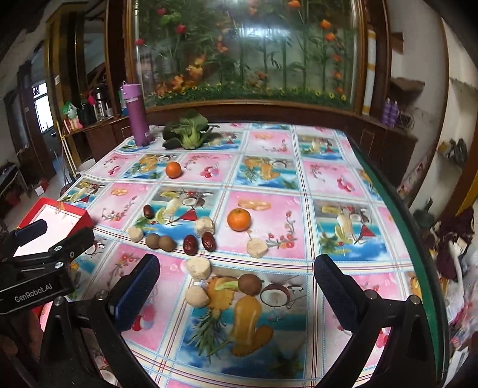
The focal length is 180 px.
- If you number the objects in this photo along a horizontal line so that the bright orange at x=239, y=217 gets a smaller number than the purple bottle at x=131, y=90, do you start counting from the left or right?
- Right
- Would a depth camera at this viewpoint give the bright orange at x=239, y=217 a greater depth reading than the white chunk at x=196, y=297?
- Yes
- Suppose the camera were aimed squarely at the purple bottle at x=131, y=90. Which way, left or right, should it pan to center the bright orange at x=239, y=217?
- Right
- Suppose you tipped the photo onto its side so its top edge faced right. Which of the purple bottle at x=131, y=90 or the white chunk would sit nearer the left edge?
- The white chunk
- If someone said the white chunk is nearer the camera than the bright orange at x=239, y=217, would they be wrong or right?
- Right
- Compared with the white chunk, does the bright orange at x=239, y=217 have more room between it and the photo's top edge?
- No
